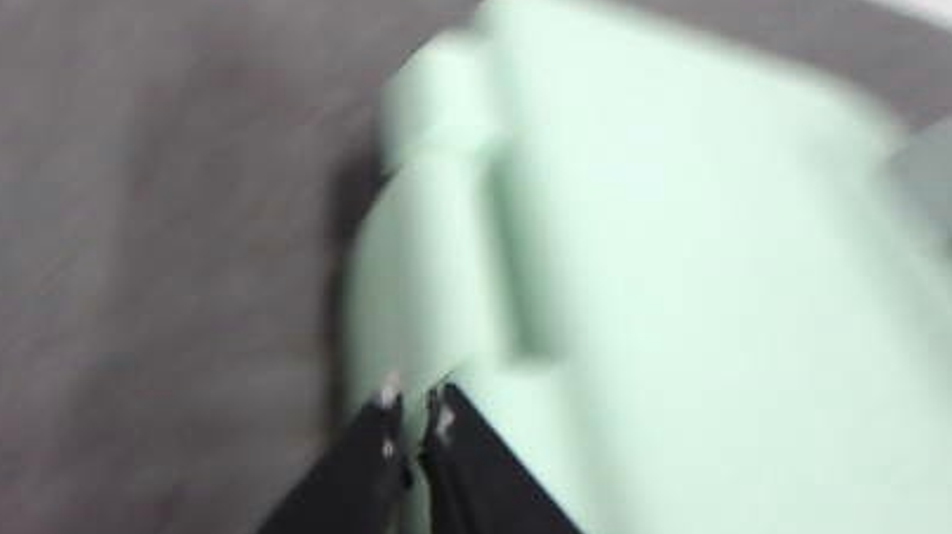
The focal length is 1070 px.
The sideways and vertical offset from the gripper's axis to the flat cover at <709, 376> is 6.3 centimetres to the right and 5.5 centimetres down.
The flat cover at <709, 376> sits 13.0 centimetres from the gripper's fingertips.
